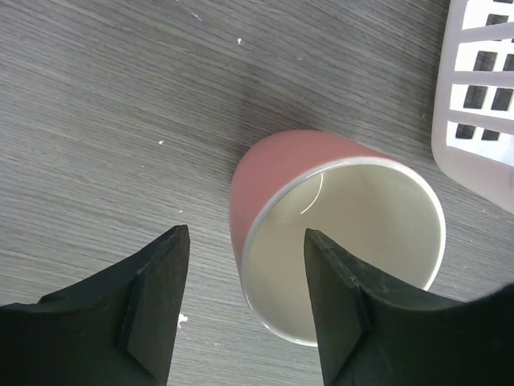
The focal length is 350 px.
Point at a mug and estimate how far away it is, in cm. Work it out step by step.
Position in the image: (290, 180)
Edges: (237, 268), (420, 176)
Size in pixels = sqrt((420 - 237)**2 + (268 - 176)**2) = 205 px
Physical size ~ 7.1 cm
Depth = focal length * physical size / size in pixels = 350 * 7.1 / 205 = 12.1 cm
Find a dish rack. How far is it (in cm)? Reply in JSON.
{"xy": [482, 59], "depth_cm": 21.4}
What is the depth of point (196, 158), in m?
0.212
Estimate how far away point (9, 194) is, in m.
0.201
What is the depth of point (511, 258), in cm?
28.3
